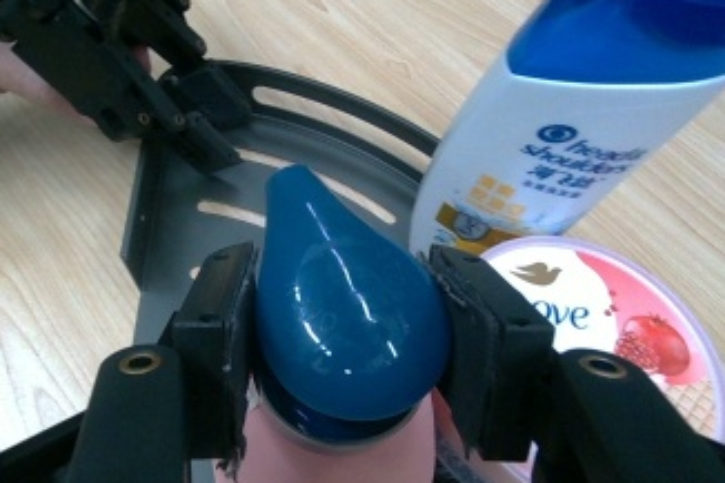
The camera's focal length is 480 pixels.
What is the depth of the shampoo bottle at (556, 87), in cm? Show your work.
True size: about 5.4 cm
Endpoints: (513, 38), (630, 169)
Apparent size = sqrt((630 - 513)^2 + (169 - 38)^2) = 176 px
Depth = focal length * true size / apparent size = 480 * 5.4 / 176 = 14.7 cm
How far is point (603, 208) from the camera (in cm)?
28.0
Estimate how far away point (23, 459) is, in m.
0.064
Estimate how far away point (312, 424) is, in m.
0.093
